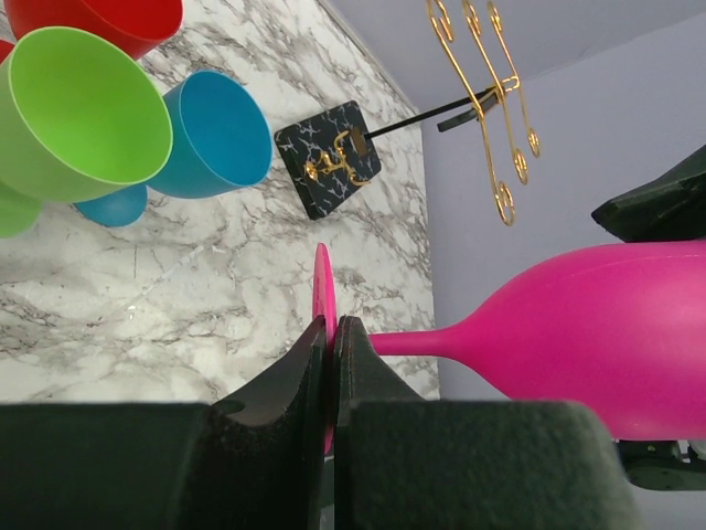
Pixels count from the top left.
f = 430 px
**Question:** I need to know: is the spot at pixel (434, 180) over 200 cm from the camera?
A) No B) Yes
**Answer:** A) No

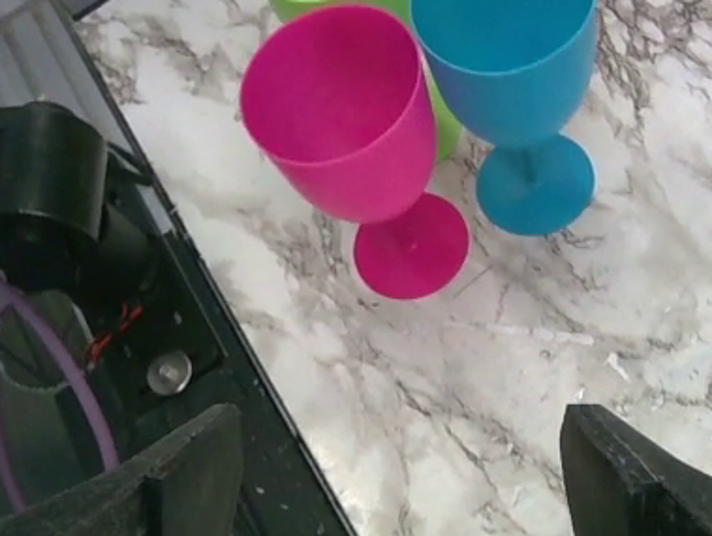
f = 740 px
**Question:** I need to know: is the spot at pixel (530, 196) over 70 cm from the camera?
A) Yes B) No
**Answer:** B) No

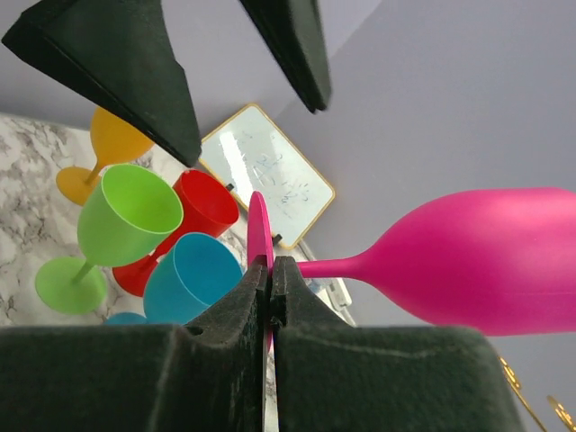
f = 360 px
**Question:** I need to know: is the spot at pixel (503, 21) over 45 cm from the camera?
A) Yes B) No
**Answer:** A) Yes

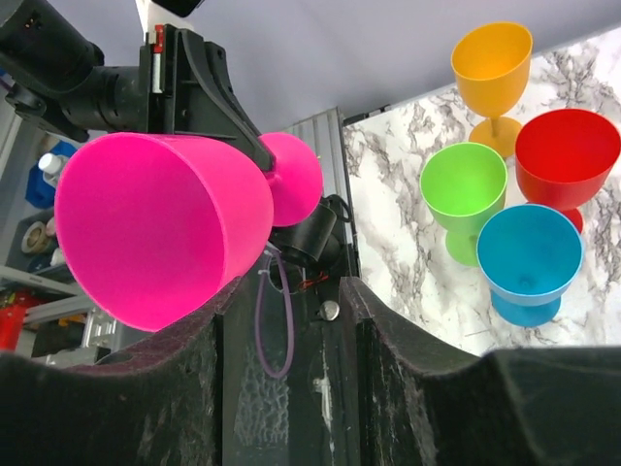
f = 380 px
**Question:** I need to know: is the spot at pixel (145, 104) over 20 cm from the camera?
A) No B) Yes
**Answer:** B) Yes

